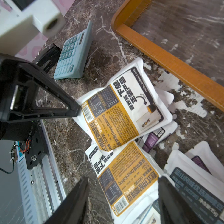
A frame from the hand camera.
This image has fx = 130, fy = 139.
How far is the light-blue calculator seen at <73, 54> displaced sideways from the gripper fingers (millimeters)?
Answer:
Left: 125 mm
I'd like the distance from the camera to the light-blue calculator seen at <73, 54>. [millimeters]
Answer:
About 314 mm
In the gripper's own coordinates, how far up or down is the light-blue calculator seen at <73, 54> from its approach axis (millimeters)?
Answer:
Up: 69 mm
